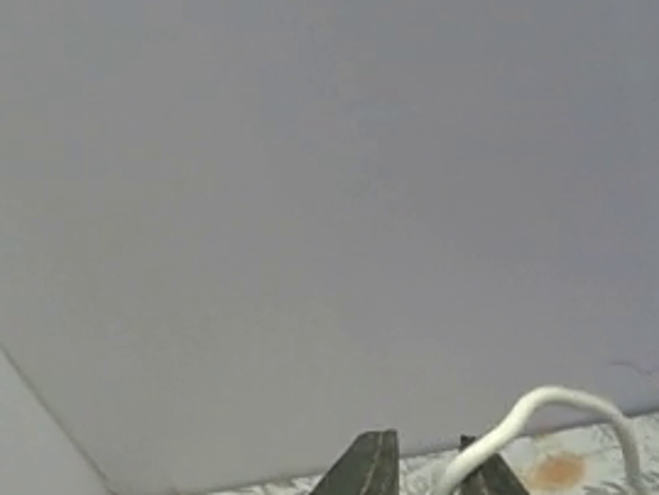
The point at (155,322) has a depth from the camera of 55.5 cm.
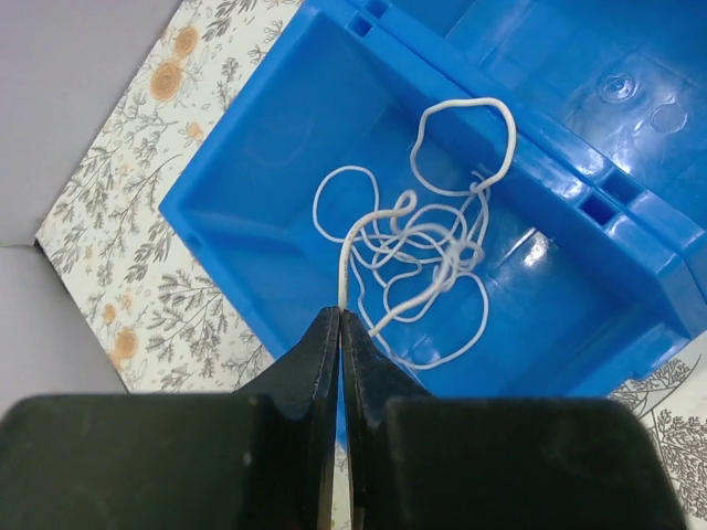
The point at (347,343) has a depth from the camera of 10.9 cm.
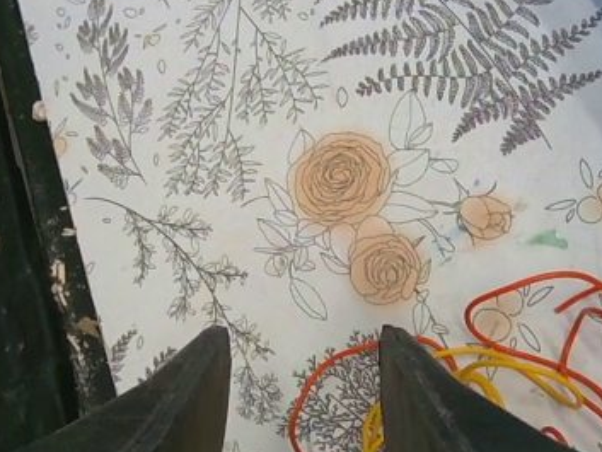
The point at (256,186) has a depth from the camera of 27.1 cm.
